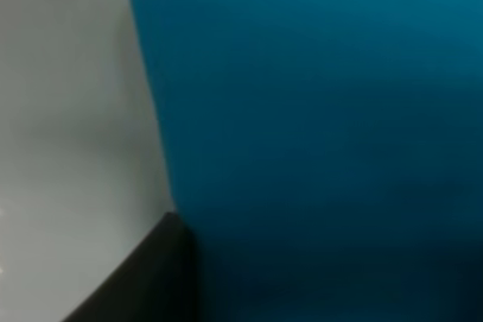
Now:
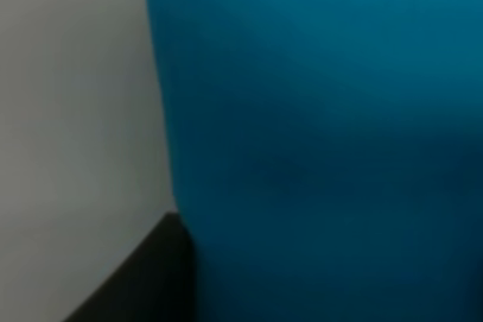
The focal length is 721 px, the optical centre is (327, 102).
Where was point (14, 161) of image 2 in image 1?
out of view
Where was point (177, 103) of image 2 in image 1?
moved
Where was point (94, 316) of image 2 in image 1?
on the gripper
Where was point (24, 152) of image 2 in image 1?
out of view
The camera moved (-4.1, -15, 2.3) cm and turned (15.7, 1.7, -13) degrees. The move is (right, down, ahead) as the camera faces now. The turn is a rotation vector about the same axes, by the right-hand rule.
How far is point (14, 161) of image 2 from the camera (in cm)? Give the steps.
Same point in image 1: out of view, so can't triangulate
Depth by eye ≈ 12.5 cm
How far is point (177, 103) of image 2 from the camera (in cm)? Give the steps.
Same point in image 1: it moved, so can't triangulate
Depth by eye ≈ 10.2 cm
